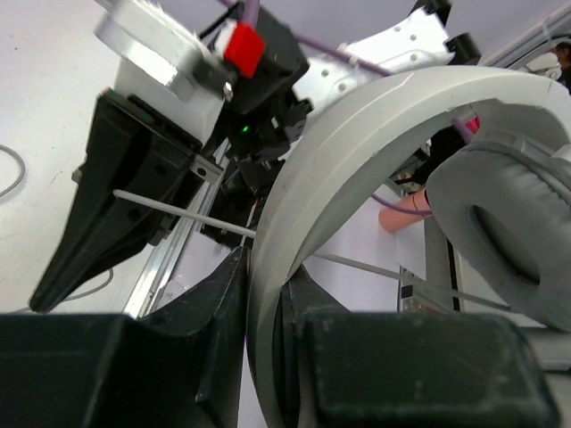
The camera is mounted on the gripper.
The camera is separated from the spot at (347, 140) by 0.10 m.
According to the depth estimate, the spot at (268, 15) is 0.24 m from the camera.
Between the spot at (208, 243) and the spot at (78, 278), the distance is 0.35 m.
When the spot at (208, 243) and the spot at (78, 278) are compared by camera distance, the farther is the spot at (208, 243).
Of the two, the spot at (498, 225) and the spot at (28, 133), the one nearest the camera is the spot at (498, 225).
